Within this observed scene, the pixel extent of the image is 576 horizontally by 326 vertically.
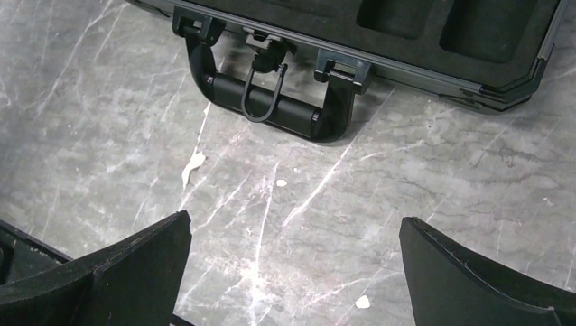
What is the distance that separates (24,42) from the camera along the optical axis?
43.2 centimetres

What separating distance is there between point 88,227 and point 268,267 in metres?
0.189

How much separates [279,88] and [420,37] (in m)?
0.102

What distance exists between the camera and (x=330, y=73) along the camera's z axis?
0.816 feet

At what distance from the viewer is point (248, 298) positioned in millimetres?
306

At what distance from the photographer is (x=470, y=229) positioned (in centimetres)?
25.1

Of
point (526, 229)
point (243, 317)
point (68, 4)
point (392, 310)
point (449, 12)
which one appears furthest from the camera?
point (68, 4)

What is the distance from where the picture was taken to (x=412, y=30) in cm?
24.3

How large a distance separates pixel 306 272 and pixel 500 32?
0.204m

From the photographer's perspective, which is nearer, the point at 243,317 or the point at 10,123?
the point at 243,317

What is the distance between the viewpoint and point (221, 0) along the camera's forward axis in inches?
10.87

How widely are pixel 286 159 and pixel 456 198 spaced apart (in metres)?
0.127

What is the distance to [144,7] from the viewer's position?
0.347m

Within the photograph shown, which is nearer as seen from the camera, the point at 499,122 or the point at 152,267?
the point at 152,267

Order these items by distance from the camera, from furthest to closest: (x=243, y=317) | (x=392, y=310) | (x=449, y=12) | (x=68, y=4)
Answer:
(x=68, y=4), (x=243, y=317), (x=392, y=310), (x=449, y=12)

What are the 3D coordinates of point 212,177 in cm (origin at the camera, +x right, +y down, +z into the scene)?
(-6.2, 1.2, 32.9)

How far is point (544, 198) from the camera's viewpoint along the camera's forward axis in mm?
236

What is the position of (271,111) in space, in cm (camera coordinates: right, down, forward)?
(-1.2, -3.7, 28.4)

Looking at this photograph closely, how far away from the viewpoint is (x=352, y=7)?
0.240 metres

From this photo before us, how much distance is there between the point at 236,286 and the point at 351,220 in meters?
0.108

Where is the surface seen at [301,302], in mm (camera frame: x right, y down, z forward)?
(11, 105, 290)

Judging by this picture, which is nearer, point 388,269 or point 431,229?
point 431,229

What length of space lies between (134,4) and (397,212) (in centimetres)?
28.1
